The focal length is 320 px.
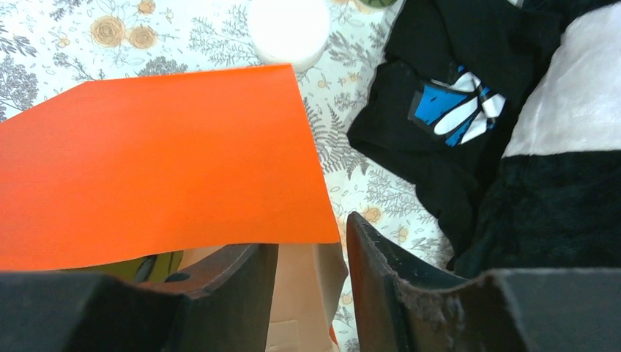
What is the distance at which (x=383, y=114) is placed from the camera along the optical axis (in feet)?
1.151

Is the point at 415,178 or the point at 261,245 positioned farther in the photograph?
the point at 415,178

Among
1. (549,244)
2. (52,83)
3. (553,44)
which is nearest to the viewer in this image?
(549,244)

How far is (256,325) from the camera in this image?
0.315 ft

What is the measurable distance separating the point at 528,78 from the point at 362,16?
0.211 m

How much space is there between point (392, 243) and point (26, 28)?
1.627 feet

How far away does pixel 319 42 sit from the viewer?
1.178 feet

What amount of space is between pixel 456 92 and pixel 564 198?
0.516ft

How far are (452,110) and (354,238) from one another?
1.004ft

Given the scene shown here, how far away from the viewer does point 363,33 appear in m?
0.404

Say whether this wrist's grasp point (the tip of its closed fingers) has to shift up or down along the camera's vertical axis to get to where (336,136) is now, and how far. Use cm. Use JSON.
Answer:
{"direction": "up", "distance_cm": 7.1}

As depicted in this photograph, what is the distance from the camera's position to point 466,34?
34.7 centimetres

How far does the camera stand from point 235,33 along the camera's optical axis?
39.1cm

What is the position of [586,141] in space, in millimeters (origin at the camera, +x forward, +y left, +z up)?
(273, -238, 33)

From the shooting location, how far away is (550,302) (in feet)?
0.102

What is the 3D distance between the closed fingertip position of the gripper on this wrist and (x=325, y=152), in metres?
0.248

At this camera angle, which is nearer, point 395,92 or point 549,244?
point 549,244

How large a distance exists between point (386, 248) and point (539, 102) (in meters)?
0.340

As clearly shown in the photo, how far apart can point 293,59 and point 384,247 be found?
0.309m

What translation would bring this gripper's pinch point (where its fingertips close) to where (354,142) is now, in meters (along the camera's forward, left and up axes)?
(0.235, -0.051, 0.063)

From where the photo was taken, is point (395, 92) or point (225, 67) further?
point (225, 67)

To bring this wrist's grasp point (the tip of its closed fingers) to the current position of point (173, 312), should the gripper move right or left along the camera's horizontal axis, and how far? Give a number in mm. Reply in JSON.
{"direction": "left", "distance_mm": 20}

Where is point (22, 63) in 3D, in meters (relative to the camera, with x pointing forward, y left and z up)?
(0.369, 0.343, 0.137)

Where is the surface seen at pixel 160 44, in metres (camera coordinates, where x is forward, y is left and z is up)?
(0.383, 0.187, 0.165)

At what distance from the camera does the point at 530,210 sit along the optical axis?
11.36 inches

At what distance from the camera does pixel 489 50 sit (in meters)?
0.351

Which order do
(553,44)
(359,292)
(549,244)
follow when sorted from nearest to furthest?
(359,292), (549,244), (553,44)
